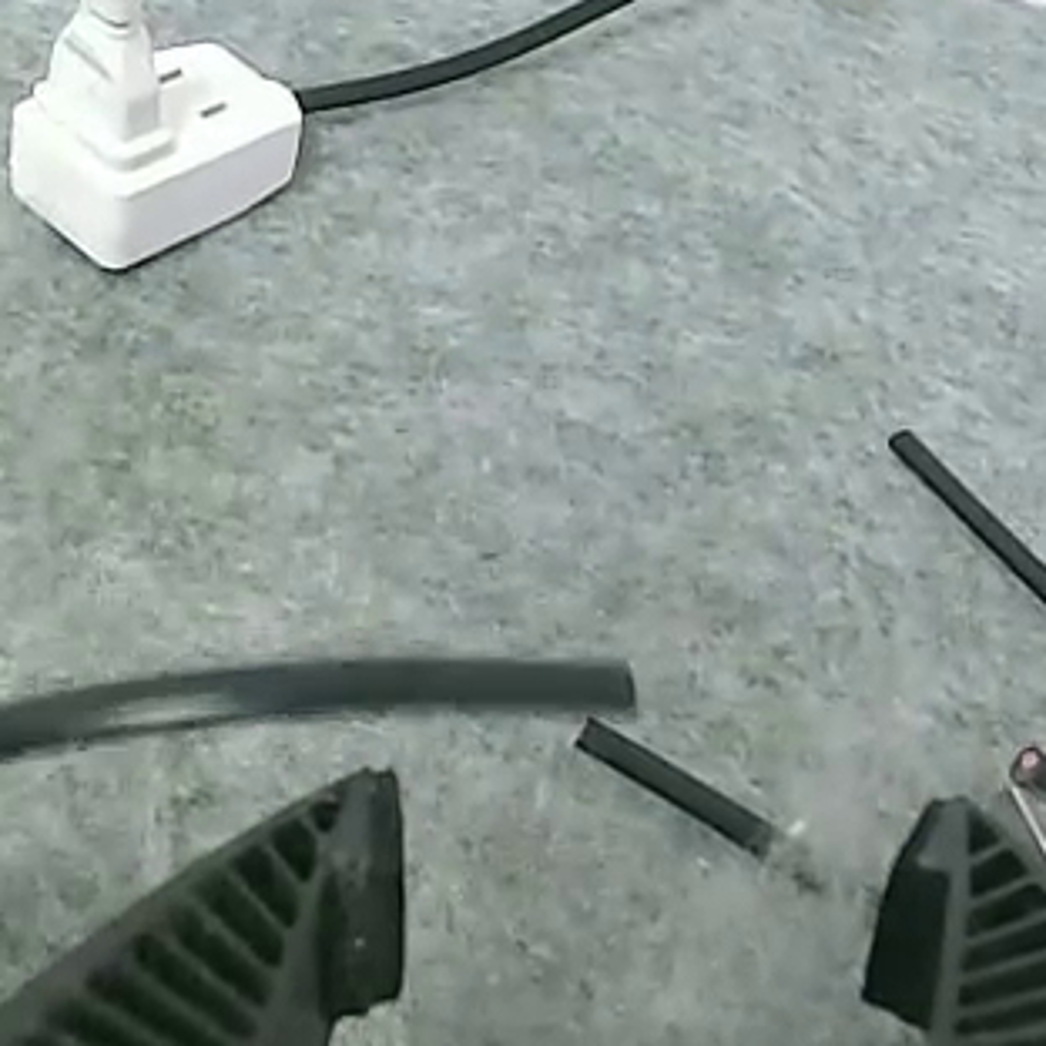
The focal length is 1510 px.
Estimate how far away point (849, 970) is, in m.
0.205
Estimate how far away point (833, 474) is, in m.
0.261
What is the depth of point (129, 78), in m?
0.247
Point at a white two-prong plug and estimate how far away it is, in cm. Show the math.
Position in the image: (142, 149)
Edges: (34, 207), (197, 43)
Span in the image = sqrt((197 - 34)**2 + (207 - 43)**2) = 231 px
True span ~ 4.1 cm
Distance = focal length * true span / span in the image = 1510 * 4.1 / 231 = 26.8 cm
